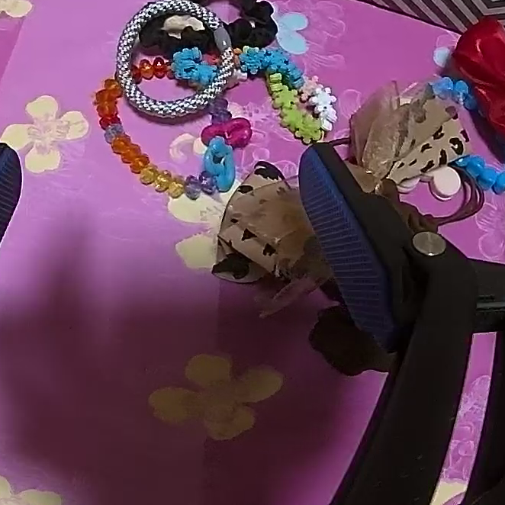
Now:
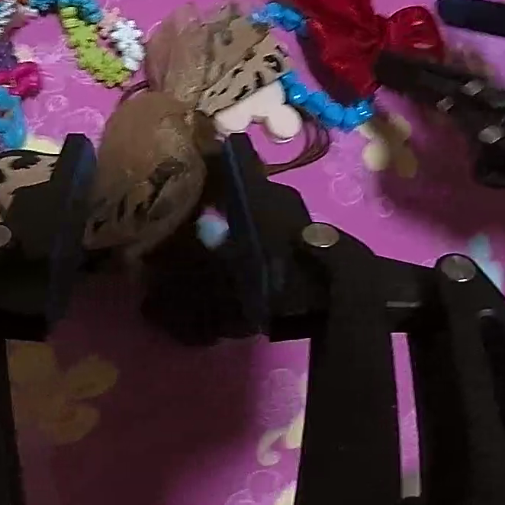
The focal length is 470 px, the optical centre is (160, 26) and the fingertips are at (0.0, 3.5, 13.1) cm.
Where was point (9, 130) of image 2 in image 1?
[222, 174]
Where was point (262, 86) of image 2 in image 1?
[445, 163]
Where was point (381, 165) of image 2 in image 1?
out of view
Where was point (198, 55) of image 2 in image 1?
[394, 132]
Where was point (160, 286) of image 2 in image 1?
[323, 314]
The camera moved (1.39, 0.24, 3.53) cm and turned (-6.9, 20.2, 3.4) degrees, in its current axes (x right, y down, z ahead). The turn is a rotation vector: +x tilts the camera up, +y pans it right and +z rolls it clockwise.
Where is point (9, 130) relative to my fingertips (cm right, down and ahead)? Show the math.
Same point in image 1: (222, 174)
Lens distortion: too large to triangulate
Estimated depth ≈ 15.3 cm
Right of the camera ≈ -5.2 cm
Down from the camera ≈ 3.6 cm
Offset = (right, down, depth) - fingertips = (-5.2, 3.6, 15.3) - (0.0, 3.5, 13.1) = (-5.2, 0.1, 2.2) cm
Would the fingertips close on that exact spot? no
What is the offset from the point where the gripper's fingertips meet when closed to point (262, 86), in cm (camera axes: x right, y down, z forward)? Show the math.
Same point in image 1: (445, 163)
Lens distortion: too large to triangulate
Estimated depth ≈ 18.5 cm
Right of the camera = (x - centre x) * depth / focal length = (262 - 160) * 18.5 / 470 = 4.0 cm
Down from the camera = (y - centre y) * depth / focal length = (86 - 26) * 18.5 / 470 = 2.4 cm
Offset = (right, down, depth) - fingertips = (4.0, 2.4, 18.5) - (0.0, 3.5, 13.1) = (4.0, -1.1, 5.4) cm
Would the fingertips close on that exact spot? no
